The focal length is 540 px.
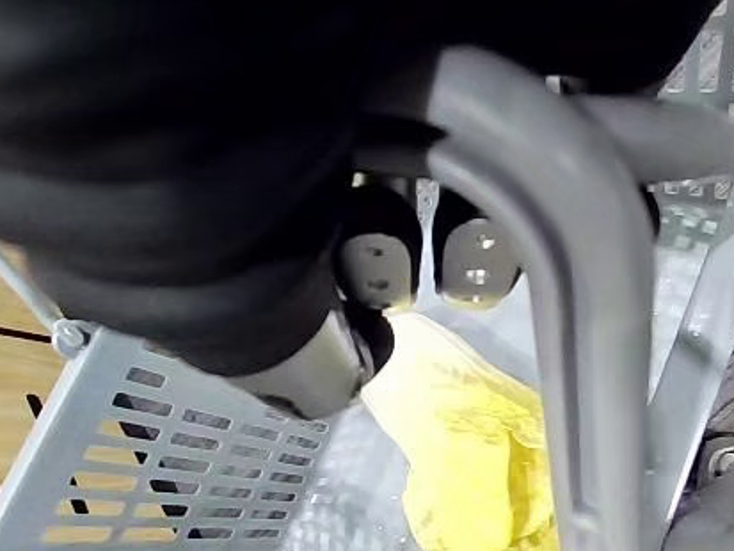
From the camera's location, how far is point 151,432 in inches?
11.73

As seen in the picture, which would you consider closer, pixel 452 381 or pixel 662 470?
pixel 662 470

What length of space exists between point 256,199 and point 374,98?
0.057 feet

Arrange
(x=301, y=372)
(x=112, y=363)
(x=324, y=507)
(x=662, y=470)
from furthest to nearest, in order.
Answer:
(x=324, y=507) > (x=112, y=363) > (x=662, y=470) > (x=301, y=372)

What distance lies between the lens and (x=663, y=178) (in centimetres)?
7.2

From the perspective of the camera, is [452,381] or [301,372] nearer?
[301,372]

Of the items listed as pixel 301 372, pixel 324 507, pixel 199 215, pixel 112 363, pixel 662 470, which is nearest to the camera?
pixel 199 215

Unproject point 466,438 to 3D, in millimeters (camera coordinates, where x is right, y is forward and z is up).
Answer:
(58, 306, -95)

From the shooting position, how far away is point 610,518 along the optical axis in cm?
8.3

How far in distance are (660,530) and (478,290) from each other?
0.077 meters

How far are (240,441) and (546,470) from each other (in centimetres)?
18.1

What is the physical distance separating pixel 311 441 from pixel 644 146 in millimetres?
349

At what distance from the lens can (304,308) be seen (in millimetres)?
76

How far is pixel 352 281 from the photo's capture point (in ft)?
0.320

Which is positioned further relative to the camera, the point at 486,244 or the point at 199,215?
the point at 486,244

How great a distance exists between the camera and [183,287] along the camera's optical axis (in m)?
0.063

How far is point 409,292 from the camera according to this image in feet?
0.330

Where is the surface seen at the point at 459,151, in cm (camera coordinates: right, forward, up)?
(1.0, 6.2, 1.4)

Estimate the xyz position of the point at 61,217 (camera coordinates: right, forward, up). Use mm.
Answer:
(-31, 55, 6)

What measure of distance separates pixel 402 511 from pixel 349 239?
0.992ft

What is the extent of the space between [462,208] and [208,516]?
305 millimetres

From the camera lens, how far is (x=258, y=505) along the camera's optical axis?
34.6 centimetres

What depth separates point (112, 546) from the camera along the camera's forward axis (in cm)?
28.5
